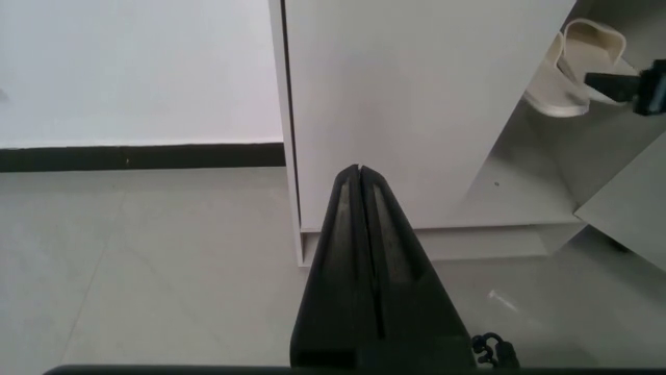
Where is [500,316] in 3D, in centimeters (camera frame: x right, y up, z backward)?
(34.8, -25.4, -67.7)

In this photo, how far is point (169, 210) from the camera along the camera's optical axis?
2.519 feet

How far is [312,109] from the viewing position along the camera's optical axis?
385mm

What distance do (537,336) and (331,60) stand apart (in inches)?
26.31

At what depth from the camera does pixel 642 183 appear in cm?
51.8

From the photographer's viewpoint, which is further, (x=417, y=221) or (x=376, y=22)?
(x=417, y=221)

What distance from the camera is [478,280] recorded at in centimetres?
71.7

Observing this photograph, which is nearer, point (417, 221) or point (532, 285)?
point (417, 221)

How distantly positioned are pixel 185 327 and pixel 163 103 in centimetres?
44.9

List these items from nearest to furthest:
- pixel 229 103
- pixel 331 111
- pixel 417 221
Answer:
pixel 331 111 < pixel 417 221 < pixel 229 103

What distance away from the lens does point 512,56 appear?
0.349 meters

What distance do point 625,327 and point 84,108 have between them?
1.202 metres

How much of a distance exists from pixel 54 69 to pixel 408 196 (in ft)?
2.273

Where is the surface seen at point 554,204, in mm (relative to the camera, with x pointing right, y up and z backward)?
(437, -27, -645)

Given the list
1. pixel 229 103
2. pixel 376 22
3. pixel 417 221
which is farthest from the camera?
pixel 229 103

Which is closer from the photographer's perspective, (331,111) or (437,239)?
(331,111)

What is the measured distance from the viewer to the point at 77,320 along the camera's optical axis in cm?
63.1

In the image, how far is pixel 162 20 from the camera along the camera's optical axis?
0.580m

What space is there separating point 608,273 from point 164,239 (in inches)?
38.51

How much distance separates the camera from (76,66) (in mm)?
634

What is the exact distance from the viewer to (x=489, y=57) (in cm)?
34.8

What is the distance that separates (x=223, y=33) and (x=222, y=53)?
0.038 meters

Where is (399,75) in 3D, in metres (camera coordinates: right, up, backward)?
(0.075, 0.123, -0.359)
